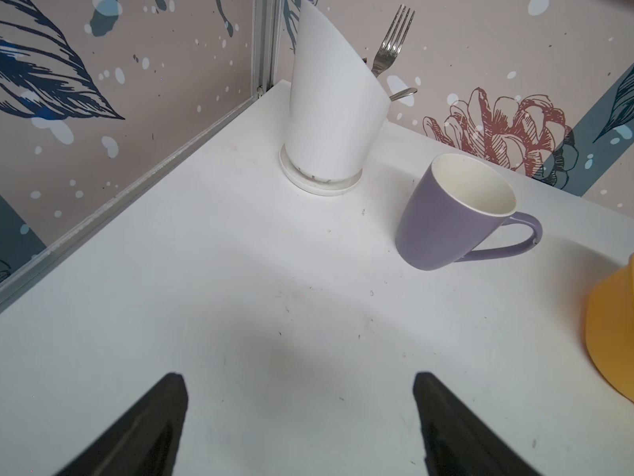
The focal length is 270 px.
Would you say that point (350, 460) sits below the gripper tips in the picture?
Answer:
yes
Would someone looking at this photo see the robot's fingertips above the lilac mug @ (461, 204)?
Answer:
no
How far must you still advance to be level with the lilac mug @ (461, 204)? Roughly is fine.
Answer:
15 centimeters
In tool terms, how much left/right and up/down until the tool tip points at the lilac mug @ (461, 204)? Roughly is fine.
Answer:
13 centimeters right, then 1 centimeter up
